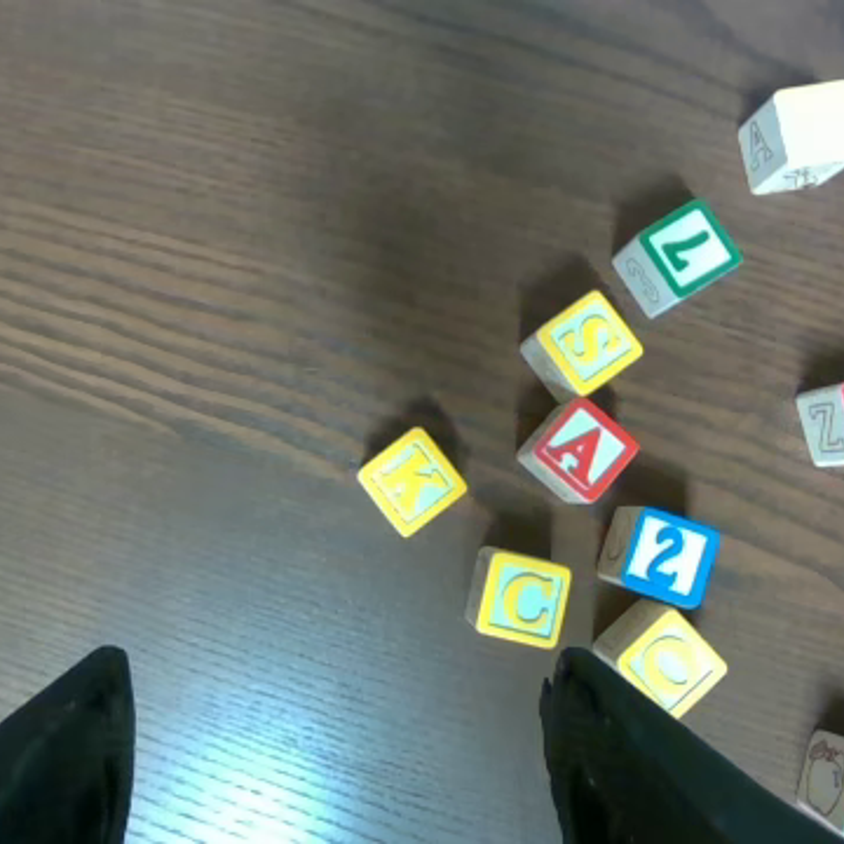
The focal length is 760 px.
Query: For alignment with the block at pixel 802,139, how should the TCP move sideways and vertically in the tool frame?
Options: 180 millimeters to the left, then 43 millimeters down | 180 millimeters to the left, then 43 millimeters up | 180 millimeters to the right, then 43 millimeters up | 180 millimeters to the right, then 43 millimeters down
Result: 180 millimeters to the right, then 43 millimeters up
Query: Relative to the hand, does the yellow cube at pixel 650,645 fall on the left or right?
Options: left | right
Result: right
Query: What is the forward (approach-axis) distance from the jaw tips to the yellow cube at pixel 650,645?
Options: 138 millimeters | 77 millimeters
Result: 138 millimeters
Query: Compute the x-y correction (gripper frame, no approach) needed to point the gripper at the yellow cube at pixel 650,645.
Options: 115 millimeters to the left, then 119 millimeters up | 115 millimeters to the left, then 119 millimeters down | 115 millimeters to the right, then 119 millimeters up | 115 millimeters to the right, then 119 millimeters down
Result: 115 millimeters to the right, then 119 millimeters down
